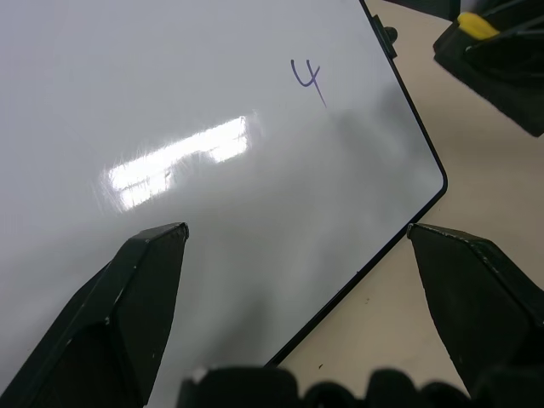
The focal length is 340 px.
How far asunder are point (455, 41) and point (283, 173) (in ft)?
0.32

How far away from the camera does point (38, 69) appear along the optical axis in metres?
0.13

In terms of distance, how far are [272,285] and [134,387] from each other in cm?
10.2

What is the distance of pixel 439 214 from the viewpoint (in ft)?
0.79

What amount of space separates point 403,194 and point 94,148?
18.5 cm

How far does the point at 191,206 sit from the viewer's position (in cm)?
14.9

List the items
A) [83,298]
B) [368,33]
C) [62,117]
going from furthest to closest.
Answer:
[368,33]
[62,117]
[83,298]

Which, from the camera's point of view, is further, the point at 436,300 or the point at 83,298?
the point at 436,300

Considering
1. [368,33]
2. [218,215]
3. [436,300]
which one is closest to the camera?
[436,300]

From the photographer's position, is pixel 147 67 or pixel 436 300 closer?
pixel 436 300

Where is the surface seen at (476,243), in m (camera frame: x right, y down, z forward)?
(0.047, 0.009, 0.076)

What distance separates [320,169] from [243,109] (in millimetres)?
55

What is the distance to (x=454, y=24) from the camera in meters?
0.15

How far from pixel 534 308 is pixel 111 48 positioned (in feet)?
0.55

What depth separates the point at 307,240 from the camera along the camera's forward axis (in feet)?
0.59

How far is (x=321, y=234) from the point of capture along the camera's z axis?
0.605ft

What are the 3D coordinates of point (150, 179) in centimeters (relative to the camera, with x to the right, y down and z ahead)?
(-5.2, -1.0, 14.3)

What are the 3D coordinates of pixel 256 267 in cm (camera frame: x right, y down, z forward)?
(-0.7, 3.0, 16.0)

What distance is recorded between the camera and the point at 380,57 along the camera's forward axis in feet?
0.79

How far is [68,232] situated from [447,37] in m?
0.18

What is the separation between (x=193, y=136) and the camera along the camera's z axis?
156mm

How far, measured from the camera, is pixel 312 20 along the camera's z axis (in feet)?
0.69
